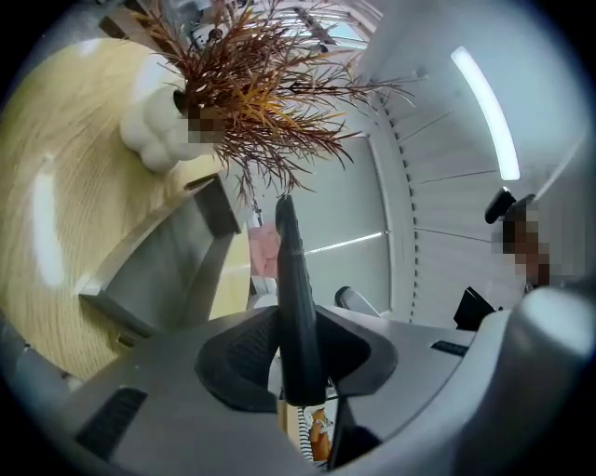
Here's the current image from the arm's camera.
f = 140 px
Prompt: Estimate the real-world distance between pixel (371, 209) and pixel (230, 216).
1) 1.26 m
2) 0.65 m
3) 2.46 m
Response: 3) 2.46 m

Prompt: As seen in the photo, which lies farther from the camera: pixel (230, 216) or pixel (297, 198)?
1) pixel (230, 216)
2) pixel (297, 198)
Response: 2) pixel (297, 198)

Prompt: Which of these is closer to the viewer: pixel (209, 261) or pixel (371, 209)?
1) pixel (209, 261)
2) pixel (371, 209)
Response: 1) pixel (209, 261)

